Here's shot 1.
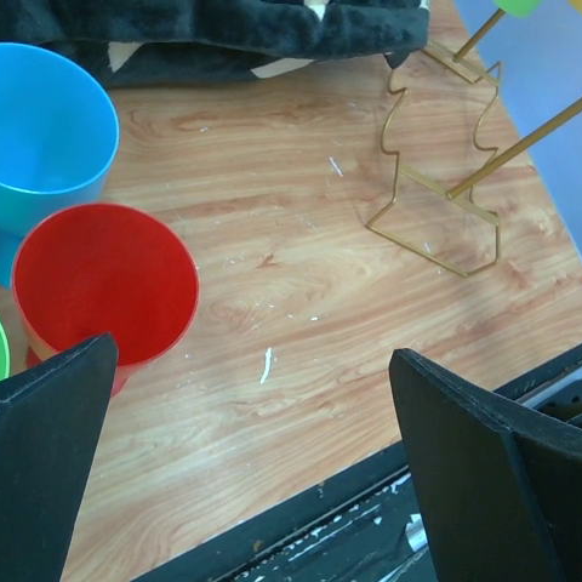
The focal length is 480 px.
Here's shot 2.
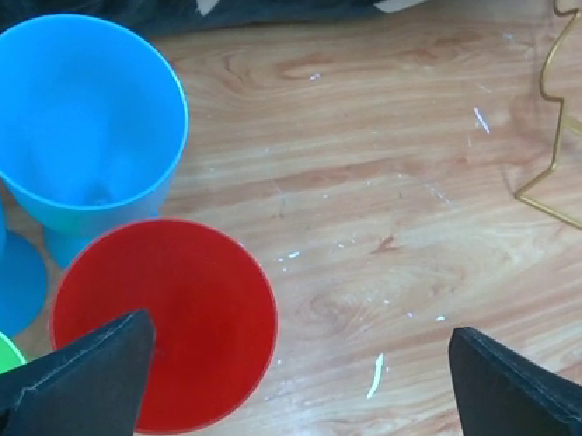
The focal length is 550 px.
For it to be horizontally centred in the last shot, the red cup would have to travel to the right.
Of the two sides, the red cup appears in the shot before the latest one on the left.
